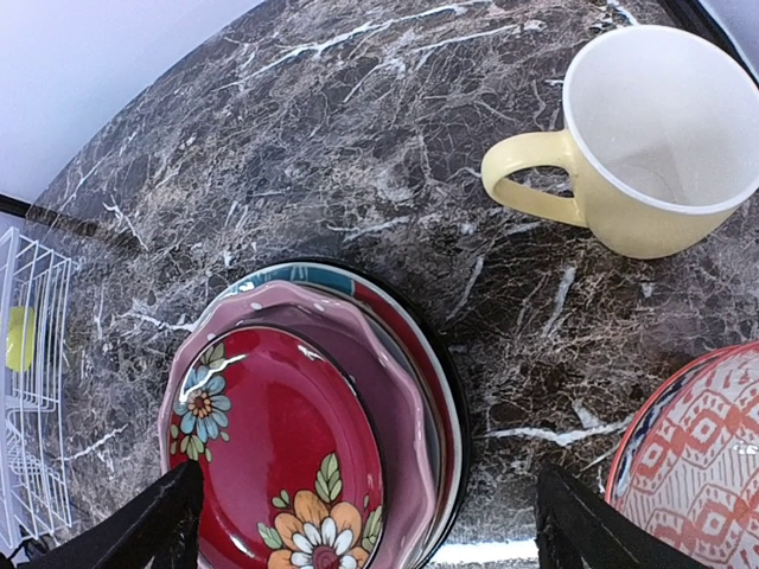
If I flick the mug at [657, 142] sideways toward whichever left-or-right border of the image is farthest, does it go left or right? left
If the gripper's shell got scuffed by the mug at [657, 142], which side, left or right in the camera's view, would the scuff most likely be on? right
